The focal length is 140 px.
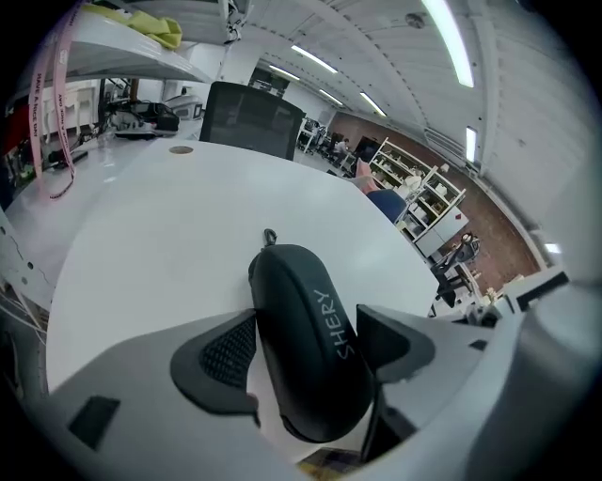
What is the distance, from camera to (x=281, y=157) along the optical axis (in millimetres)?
699

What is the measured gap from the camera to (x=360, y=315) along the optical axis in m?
0.10

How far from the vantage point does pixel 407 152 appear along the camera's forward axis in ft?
10.90

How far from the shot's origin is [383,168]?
4.00 metres

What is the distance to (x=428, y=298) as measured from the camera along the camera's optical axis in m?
0.29

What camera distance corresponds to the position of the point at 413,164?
3331 mm

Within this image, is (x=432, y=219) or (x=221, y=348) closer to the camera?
(x=221, y=348)

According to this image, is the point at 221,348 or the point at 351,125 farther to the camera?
the point at 351,125

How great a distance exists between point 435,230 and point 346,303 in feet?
14.21

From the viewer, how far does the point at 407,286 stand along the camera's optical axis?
28.5 centimetres

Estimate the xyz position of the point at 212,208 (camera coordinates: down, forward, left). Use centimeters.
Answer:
(-4.5, 18.6, 13.4)

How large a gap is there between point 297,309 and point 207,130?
772 mm

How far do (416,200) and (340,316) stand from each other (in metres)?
4.66

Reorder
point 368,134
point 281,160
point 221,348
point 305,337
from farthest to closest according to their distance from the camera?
1. point 368,134
2. point 281,160
3. point 305,337
4. point 221,348

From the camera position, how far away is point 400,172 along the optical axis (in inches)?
144.91

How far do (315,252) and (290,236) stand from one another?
4.8 centimetres

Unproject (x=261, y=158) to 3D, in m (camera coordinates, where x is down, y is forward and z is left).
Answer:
(-0.248, 0.396, 0.128)
